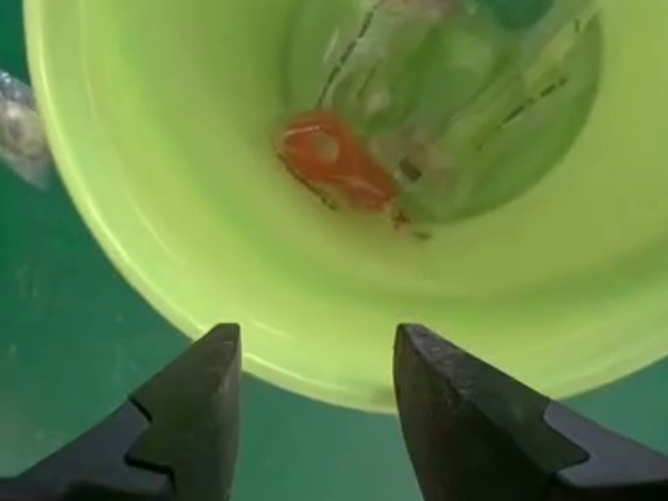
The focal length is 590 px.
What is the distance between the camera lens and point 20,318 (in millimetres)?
265

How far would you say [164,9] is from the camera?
0.147 metres

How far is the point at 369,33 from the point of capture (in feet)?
0.670

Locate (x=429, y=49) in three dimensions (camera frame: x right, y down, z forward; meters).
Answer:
(0.031, -0.067, 0.202)

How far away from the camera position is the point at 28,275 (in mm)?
260

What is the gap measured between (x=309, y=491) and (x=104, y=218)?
178 mm

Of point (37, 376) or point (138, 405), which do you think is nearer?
point (138, 405)

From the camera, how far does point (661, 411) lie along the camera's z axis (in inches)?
8.54

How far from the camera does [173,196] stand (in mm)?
139

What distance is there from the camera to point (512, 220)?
0.654 ft

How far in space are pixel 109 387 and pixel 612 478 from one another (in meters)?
0.245

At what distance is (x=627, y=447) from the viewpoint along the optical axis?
66 millimetres

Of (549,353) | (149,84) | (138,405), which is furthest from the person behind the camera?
(149,84)

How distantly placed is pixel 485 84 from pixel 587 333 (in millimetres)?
109

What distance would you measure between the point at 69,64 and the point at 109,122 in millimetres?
15

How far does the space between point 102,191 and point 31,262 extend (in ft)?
0.545

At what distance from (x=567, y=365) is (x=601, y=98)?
0.113 m

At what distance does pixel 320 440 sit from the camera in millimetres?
246

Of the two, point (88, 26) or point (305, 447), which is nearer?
point (88, 26)

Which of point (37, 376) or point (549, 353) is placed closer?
point (549, 353)

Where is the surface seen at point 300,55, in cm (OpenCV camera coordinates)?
(-1.2, -6.9, 20.9)

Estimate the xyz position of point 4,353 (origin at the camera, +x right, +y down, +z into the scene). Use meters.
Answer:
(-0.161, 0.050, 0.271)

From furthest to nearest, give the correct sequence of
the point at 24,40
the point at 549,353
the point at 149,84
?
the point at 24,40 > the point at 149,84 > the point at 549,353
